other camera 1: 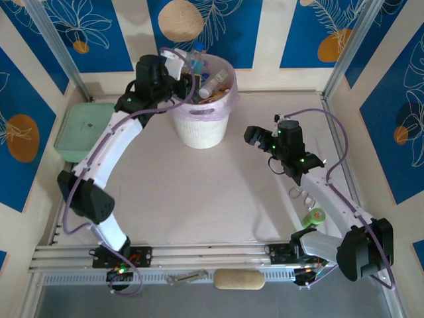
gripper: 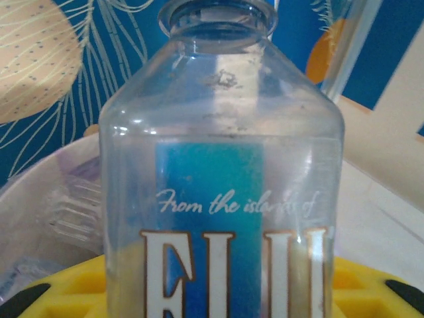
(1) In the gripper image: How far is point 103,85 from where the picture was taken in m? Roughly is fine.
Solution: About 0.36 metres
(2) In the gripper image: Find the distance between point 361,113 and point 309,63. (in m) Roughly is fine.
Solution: About 0.21 metres
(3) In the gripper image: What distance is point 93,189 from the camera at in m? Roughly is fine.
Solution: About 0.24 metres
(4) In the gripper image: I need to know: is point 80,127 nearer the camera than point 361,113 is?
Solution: Yes
